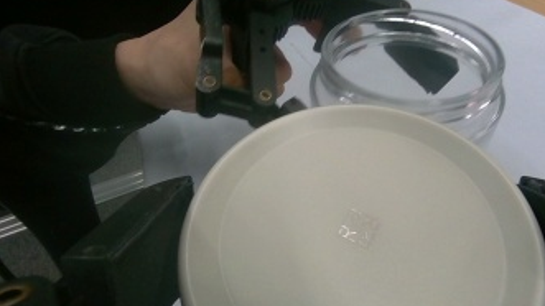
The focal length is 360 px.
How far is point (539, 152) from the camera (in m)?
0.29
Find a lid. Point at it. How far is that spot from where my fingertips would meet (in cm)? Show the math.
Where the fingertips would meet: pixel (348, 193), depth ≈ 11.2 cm
Lid: pixel (363, 255), depth ≈ 7.6 cm
Forward = object depth − fingertip depth = 7.6 − 11.2 = -3.6 cm
Right of the fingertips ≈ 0.0 cm
Down from the fingertips ≈ 1.1 cm
Distance = √(forward² + right² + down²) = √((-3.6)² + 0.0² + 1.1²) = 3.8 cm
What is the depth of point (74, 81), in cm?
23.2
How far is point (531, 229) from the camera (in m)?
0.08
